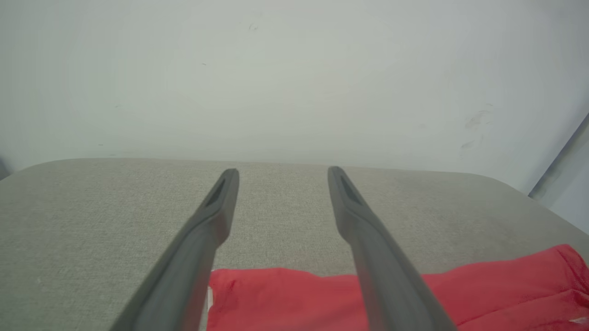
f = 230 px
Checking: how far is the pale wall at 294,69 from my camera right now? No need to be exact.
~573 mm
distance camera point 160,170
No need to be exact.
~405 mm
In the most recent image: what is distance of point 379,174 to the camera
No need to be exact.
~501 mm
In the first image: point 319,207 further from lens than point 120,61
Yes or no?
no
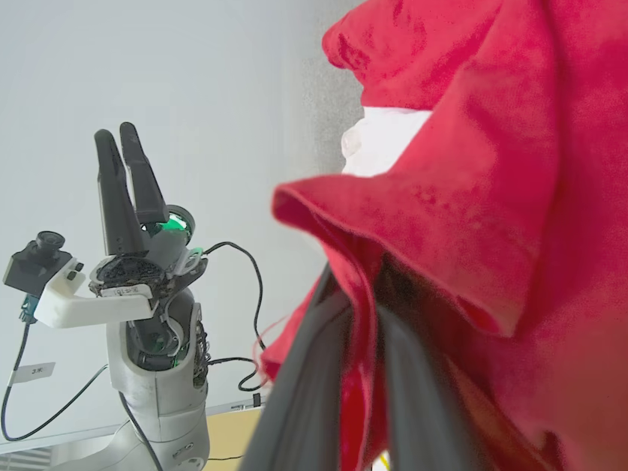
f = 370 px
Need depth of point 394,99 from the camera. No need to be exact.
~201 mm
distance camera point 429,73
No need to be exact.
~170 mm
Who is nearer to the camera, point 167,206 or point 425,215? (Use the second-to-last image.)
point 167,206
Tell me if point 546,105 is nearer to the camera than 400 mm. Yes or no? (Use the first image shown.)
no
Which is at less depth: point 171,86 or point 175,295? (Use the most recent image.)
point 175,295
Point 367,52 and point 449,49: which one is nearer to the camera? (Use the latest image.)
point 449,49
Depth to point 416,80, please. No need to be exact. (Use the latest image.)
~180 mm
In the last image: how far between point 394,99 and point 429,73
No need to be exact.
~33 mm
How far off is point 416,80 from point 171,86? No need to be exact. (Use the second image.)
~600 mm
